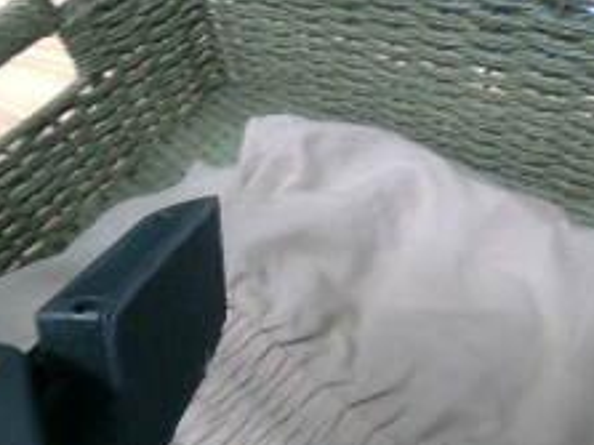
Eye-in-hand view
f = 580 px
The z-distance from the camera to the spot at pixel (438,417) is 0.207 m.
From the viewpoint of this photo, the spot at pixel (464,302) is 0.249 m away.
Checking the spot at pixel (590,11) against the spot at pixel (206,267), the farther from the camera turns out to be the spot at pixel (590,11).
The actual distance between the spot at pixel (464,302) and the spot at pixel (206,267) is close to 0.190 m.
